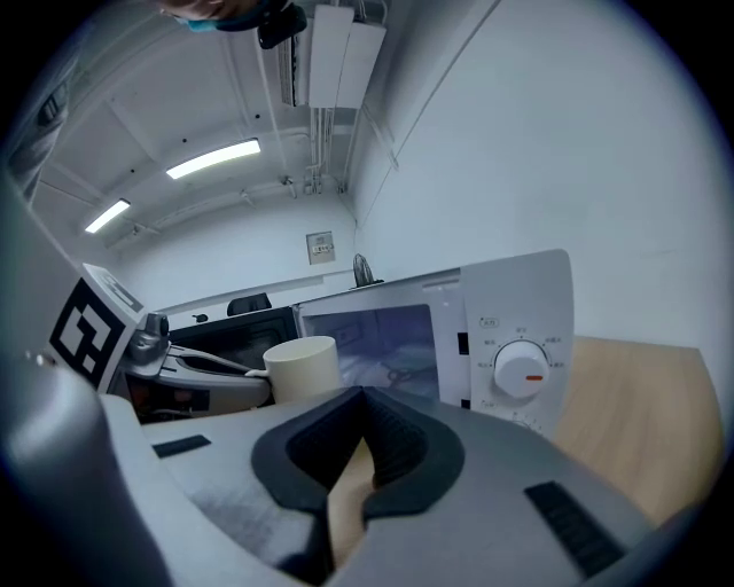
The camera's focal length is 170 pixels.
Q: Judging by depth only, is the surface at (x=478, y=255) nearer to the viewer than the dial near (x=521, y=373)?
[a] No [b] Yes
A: a
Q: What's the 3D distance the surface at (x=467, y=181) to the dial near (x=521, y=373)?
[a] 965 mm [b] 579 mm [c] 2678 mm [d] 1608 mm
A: a
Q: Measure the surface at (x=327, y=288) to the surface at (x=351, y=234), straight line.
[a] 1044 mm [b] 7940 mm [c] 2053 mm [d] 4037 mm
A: a
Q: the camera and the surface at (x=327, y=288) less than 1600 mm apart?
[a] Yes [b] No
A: b
